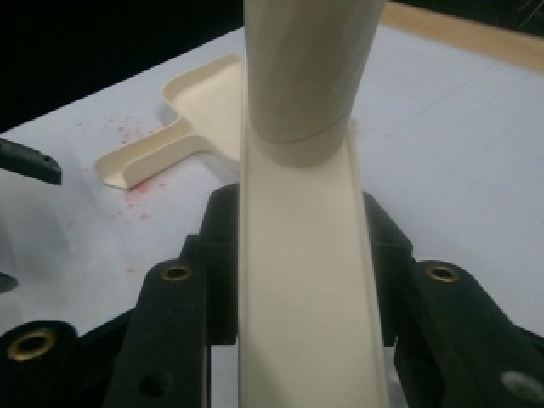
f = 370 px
Question: Seen from the camera, which is farther off, the point at [398, 342] or the point at [504, 157]?
Answer: The point at [504, 157].

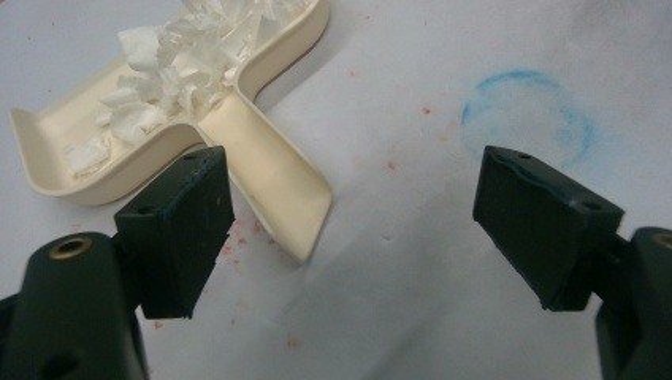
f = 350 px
Question: Seen from the camera, which is farther off, the point at [633, 56] or the point at [590, 334]?
Answer: The point at [633, 56].

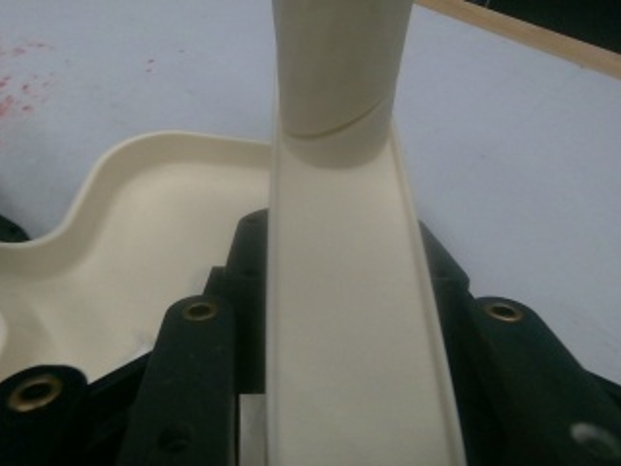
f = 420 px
Question: Seen from the camera, which is farther off, the point at [142, 404] or the brush at [348, 321]?
Answer: The brush at [348, 321].

